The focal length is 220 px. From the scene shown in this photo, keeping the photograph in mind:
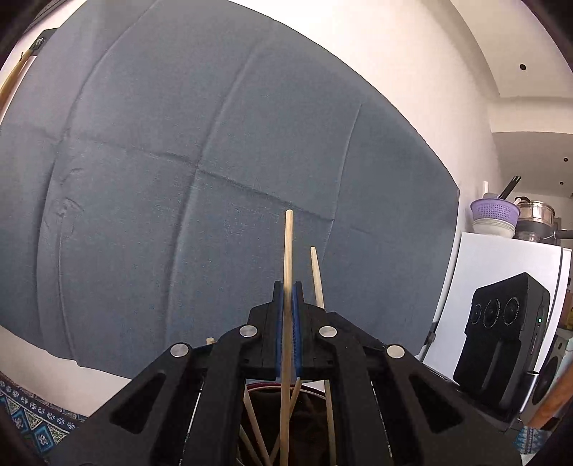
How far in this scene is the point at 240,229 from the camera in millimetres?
263

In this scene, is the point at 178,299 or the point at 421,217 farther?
the point at 421,217

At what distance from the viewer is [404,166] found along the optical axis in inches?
16.43

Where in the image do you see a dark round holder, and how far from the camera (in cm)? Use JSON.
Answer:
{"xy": [311, 418], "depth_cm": 13.1}

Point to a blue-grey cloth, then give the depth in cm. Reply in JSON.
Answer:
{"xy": [179, 161], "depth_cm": 22.0}

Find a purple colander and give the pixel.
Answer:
(494, 212)

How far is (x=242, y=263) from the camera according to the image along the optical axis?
0.883ft

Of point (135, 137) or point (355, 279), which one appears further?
point (355, 279)

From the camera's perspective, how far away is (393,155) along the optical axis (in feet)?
1.294

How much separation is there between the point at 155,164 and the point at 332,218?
0.834 feet

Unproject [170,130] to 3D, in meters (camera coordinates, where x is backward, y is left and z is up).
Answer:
(-0.209, 0.133, 0.119)

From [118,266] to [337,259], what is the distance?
310 mm

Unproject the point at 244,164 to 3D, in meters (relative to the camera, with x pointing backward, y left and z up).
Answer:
(-0.257, 0.050, 0.084)

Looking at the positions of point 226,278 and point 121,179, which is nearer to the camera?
point 121,179

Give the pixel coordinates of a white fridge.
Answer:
(501, 265)

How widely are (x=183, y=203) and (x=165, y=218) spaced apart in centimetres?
2.6

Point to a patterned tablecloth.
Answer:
(32, 419)

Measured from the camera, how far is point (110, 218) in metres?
0.188

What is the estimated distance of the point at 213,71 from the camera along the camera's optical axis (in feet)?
0.724

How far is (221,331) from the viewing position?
0.265 meters

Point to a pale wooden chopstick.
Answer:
[289, 247]

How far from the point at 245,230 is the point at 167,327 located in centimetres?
16.2

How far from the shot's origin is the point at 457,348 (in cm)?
52.9
